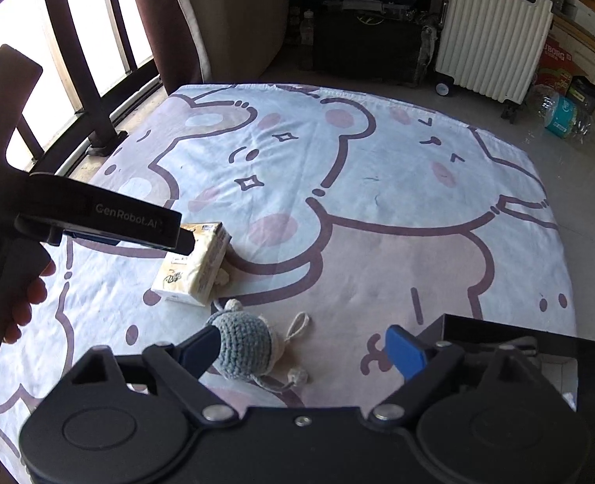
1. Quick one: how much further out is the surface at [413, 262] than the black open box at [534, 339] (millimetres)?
approximately 115 millimetres
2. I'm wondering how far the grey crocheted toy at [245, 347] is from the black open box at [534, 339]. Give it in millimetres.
approximately 217 millimetres
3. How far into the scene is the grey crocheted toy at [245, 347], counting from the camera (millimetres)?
approximately 183 millimetres
